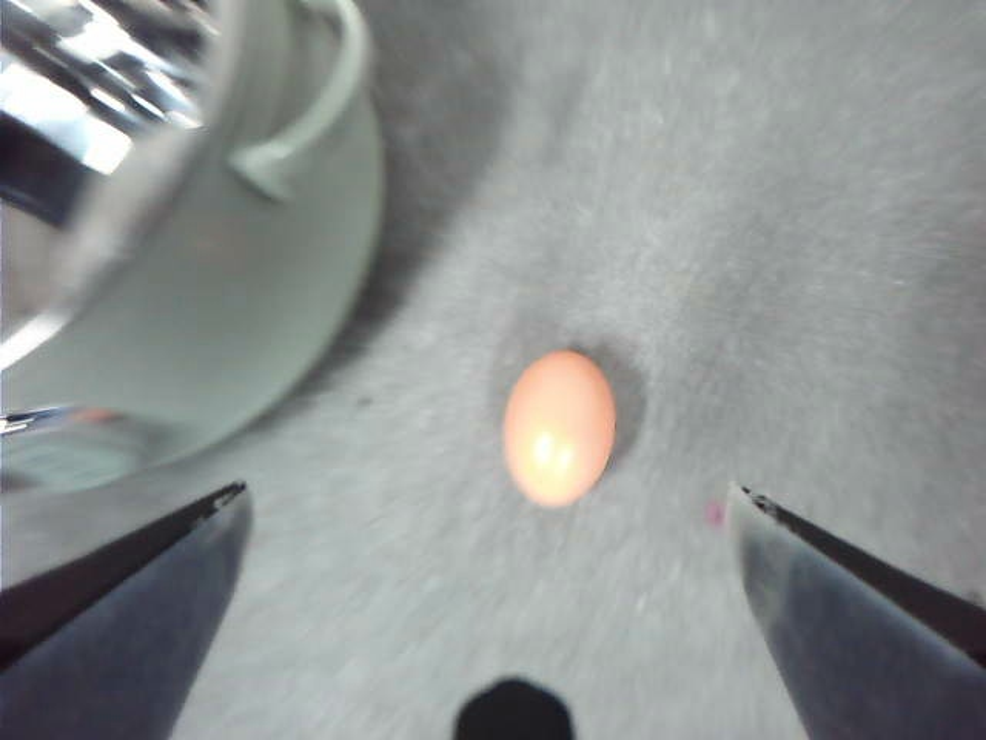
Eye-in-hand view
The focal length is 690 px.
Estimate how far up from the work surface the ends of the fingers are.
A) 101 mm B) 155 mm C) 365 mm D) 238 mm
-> B
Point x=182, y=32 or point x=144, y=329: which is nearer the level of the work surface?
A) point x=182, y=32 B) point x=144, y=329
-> A
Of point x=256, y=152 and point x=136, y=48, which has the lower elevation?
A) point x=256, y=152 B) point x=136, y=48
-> B
